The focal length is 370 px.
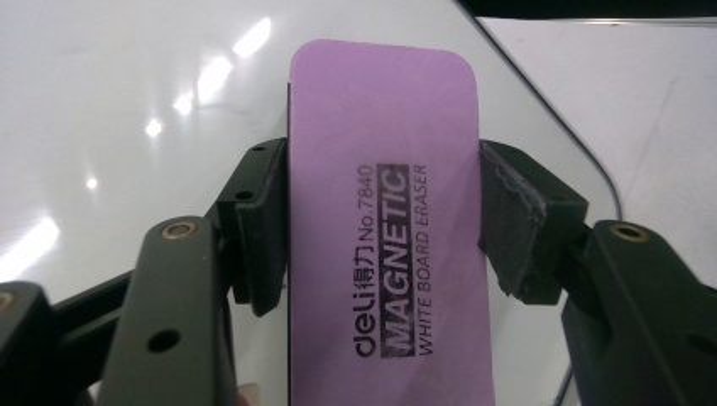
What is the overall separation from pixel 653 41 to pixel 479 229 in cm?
27.4

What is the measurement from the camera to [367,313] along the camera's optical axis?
0.316 feet

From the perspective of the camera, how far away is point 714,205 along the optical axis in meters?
0.19

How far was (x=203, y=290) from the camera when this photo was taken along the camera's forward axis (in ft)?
0.20

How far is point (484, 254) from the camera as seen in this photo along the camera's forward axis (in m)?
0.10

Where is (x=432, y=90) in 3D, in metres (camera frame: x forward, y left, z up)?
(0.106, -0.021, 0.033)

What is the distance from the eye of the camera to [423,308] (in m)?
0.10

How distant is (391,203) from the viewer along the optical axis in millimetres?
101

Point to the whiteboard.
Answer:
[134, 93]

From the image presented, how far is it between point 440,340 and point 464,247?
0.03 meters

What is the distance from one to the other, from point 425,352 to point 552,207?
0.160 feet

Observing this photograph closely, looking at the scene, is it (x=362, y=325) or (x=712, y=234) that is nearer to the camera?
(x=362, y=325)

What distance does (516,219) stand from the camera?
0.284 feet

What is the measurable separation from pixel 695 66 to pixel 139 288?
0.34m

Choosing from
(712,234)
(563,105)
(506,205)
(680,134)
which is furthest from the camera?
(563,105)

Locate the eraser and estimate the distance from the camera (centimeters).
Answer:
(384, 220), 10.0 centimeters

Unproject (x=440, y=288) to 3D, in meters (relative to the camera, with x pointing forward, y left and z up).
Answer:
(0.100, -0.022, -0.023)

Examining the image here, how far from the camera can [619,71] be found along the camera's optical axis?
10.39 inches

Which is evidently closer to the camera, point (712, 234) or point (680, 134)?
point (712, 234)
